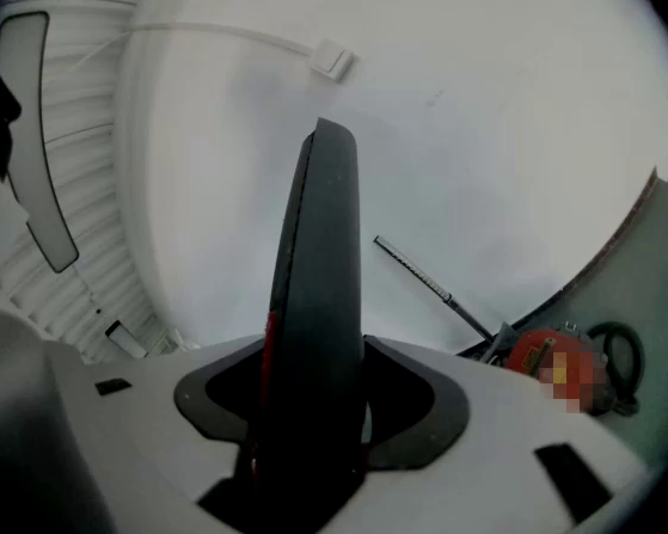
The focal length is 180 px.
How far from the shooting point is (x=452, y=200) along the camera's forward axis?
18.50 inches

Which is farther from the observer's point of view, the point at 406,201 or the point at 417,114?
the point at 406,201

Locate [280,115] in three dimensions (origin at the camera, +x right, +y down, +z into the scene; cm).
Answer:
(-15.7, -45.1, 41.9)

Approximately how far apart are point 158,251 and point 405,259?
5.464 feet

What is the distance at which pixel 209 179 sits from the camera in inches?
23.76

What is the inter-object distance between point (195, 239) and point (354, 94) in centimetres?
102.0

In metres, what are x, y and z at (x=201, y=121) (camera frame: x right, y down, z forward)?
(-0.493, -0.539, 0.450)

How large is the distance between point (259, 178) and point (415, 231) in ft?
1.850

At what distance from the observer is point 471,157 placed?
382mm

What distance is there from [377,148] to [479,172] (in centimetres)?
30.7

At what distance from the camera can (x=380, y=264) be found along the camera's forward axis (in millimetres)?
671

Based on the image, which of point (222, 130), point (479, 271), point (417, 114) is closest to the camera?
point (417, 114)

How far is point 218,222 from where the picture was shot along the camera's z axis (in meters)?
0.735

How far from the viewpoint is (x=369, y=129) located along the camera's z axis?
16.04 inches

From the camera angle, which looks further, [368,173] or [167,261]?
[167,261]

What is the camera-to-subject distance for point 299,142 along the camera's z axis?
463 millimetres

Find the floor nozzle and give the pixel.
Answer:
(318,306)

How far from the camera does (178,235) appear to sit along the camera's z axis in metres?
0.872
